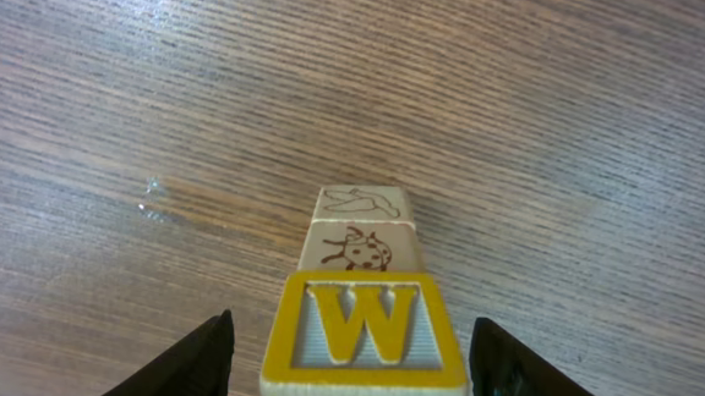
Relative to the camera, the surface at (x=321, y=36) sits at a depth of 4.8in.
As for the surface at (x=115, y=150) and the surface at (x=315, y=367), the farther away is the surface at (x=115, y=150).
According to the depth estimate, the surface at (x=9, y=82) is 5.1in from the camera.
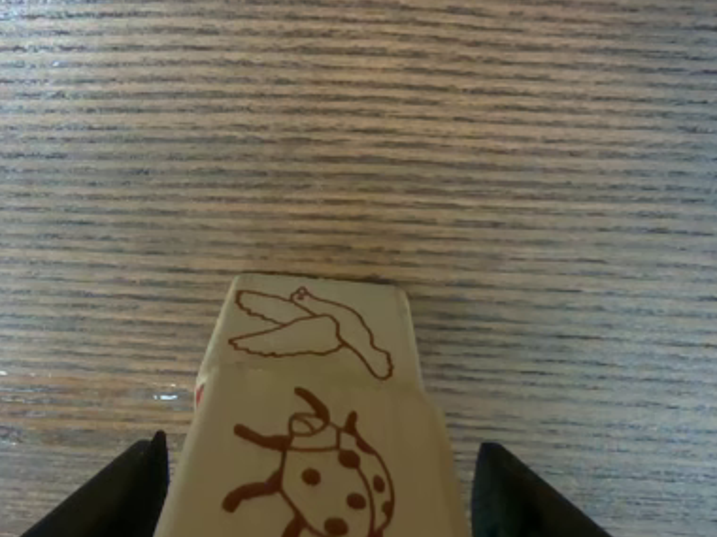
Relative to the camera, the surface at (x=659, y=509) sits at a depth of 5.1in.
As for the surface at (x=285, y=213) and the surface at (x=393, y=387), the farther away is the surface at (x=285, y=213).
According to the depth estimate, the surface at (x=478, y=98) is 3.6in from the camera.
